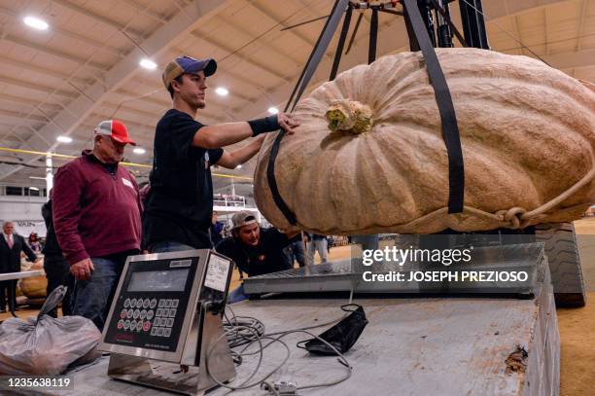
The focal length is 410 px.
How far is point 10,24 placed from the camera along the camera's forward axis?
9359 mm

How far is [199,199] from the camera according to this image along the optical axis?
1933 millimetres

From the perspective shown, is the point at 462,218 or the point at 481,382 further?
the point at 462,218

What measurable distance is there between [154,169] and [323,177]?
2.95ft

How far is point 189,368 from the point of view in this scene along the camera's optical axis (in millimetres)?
1106

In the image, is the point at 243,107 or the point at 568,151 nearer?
the point at 568,151

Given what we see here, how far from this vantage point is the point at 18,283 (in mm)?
6391

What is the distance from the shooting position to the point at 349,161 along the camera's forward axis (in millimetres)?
1438

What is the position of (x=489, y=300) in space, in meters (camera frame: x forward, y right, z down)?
(1.53, 0.71, 0.38)

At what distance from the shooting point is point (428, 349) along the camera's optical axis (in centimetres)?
109

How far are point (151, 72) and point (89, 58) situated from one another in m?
1.70

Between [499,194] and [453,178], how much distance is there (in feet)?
0.52

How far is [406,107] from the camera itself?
4.65 feet

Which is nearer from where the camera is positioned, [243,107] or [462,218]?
[462,218]

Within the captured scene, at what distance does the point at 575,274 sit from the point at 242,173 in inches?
815

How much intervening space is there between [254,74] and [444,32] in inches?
455

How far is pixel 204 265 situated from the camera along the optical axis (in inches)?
39.6

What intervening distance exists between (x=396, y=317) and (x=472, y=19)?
219 cm

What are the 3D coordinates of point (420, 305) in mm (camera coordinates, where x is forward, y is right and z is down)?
(1609, 479, 417)

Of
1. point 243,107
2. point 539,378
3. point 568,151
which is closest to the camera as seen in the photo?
point 539,378

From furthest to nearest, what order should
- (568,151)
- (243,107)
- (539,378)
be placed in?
(243,107)
(568,151)
(539,378)

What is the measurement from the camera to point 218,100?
15.1m

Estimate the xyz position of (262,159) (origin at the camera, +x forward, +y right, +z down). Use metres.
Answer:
(1.78, -0.15, -0.17)
